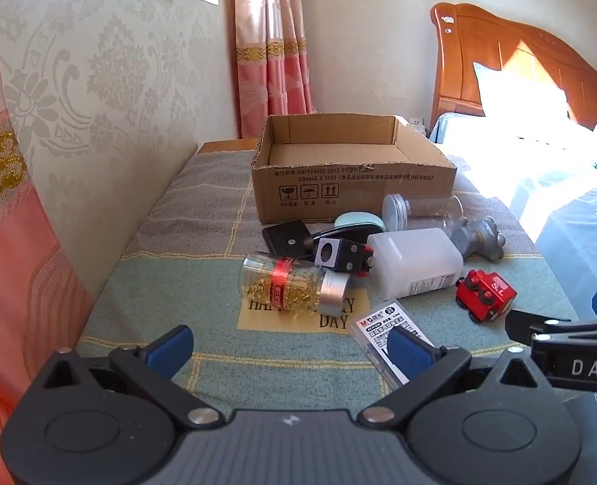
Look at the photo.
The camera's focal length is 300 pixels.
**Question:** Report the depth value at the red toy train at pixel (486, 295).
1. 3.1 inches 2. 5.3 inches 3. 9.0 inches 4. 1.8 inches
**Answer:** 3. 9.0 inches

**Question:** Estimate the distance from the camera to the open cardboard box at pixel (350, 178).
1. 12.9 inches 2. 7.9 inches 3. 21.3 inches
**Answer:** 1. 12.9 inches

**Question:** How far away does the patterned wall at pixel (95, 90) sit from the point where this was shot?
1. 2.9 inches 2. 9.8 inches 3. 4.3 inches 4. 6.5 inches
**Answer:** 2. 9.8 inches

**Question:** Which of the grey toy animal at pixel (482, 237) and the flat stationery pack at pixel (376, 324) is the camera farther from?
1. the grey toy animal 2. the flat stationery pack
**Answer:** 1. the grey toy animal

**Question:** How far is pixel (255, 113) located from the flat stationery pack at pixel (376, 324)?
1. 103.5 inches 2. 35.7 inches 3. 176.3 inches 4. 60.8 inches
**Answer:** 2. 35.7 inches

